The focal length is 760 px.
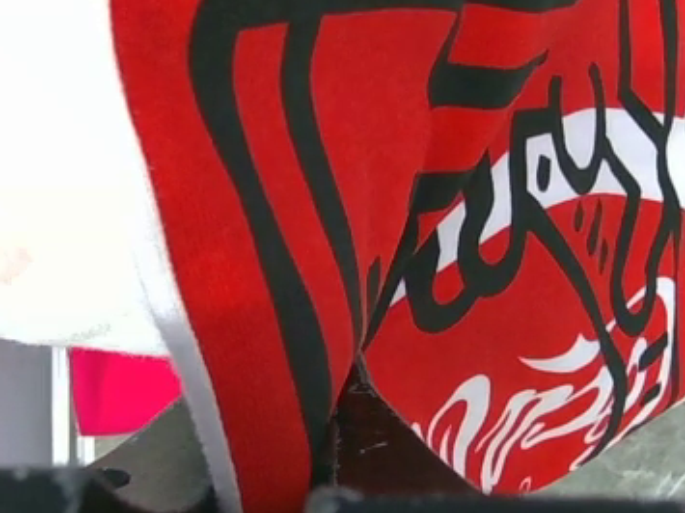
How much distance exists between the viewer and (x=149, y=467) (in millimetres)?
79

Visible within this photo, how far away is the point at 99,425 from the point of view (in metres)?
0.341

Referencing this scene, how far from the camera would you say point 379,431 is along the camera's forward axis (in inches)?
3.61

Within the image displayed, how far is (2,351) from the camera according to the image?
388mm

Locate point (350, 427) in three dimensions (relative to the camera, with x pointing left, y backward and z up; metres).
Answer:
(-0.001, -0.093, -0.021)

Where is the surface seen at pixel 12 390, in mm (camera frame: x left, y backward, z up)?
(176, -398, -71)

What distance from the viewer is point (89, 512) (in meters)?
0.039

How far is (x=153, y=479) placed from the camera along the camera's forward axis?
0.247ft

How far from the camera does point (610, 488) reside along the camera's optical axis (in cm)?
33.8

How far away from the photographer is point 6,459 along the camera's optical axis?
398 millimetres

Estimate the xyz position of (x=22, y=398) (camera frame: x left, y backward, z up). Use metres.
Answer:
(0.174, -0.406, -0.077)

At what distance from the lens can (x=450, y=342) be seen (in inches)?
6.79
